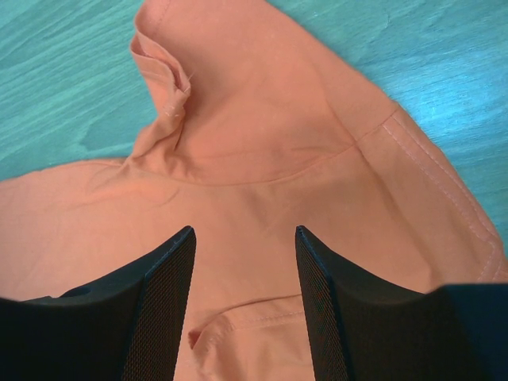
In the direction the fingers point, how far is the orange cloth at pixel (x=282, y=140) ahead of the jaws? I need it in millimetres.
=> 85 millimetres
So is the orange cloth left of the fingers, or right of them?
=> right
